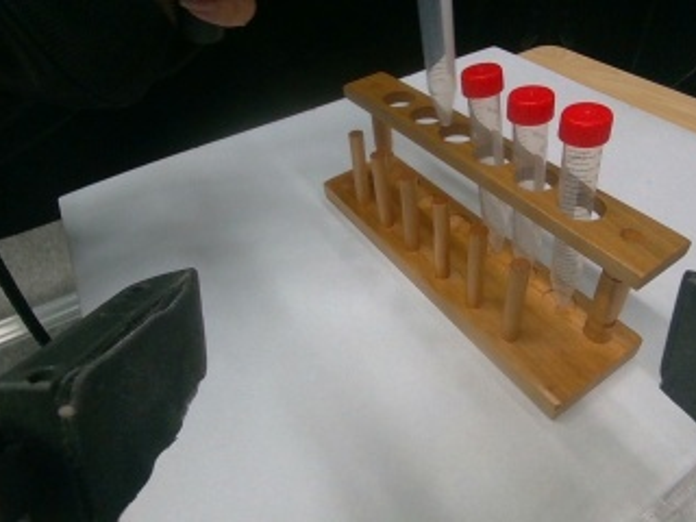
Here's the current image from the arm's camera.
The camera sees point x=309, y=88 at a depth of 1.01 meters.
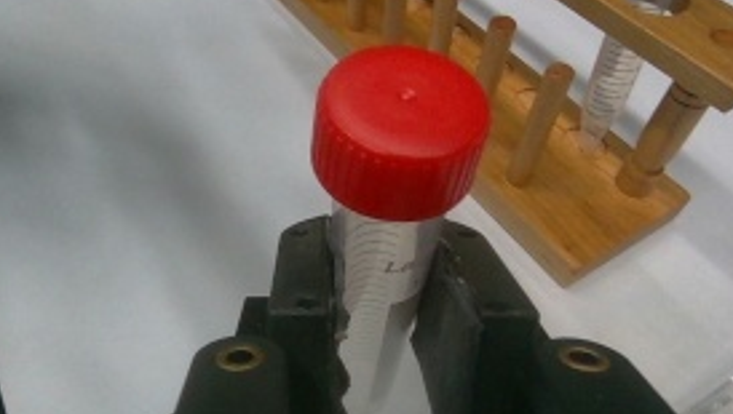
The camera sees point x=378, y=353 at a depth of 0.10 meters.
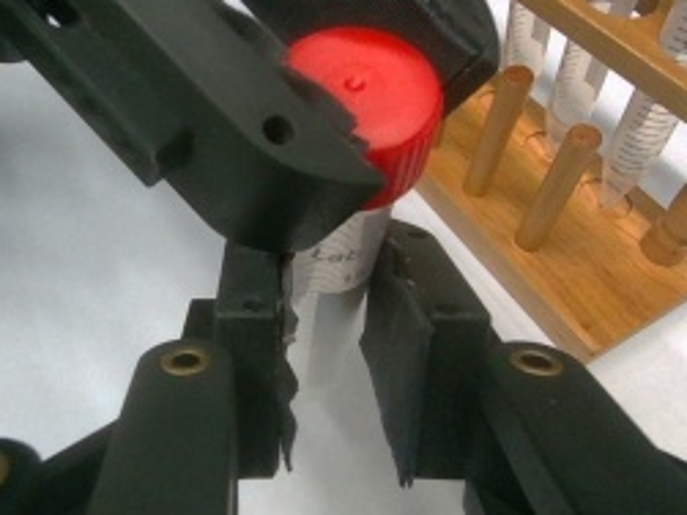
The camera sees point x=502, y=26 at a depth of 0.33 meters.
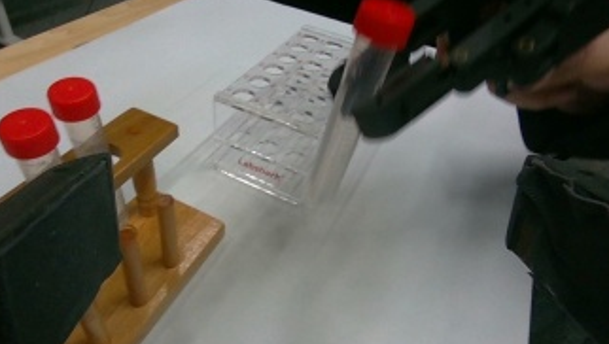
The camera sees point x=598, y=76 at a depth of 0.20 meters.
